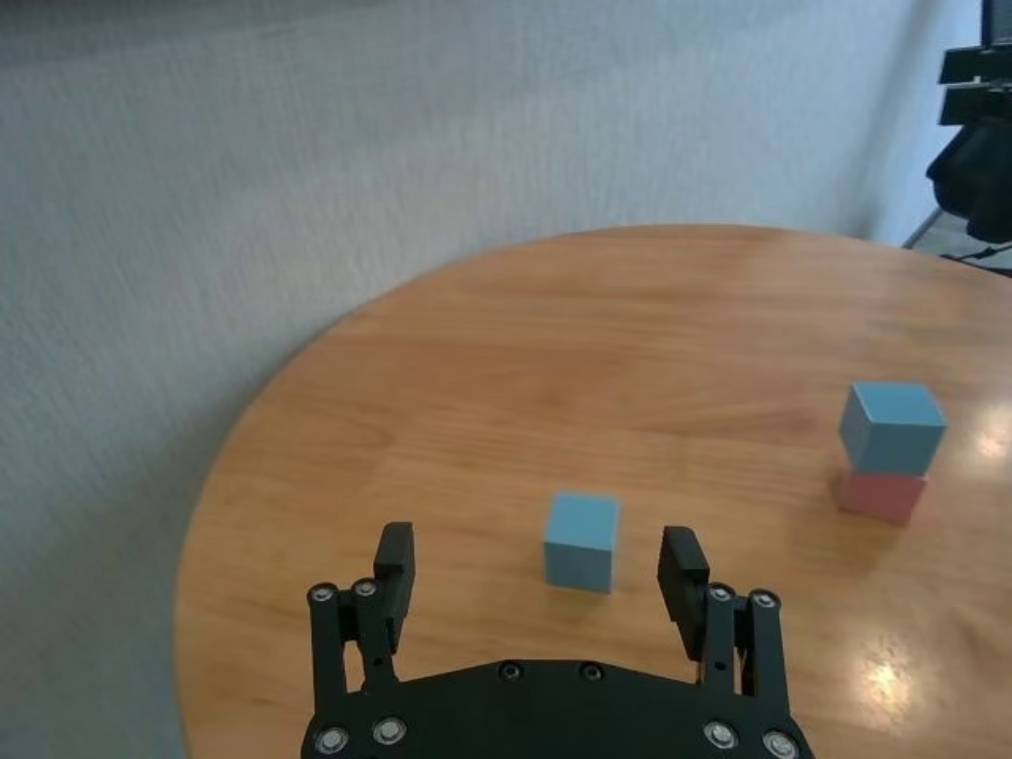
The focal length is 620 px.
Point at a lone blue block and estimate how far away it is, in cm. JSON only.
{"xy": [582, 541], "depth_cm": 26.3}
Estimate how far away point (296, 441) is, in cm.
38.1
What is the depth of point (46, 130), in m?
0.323
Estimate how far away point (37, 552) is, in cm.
39.6
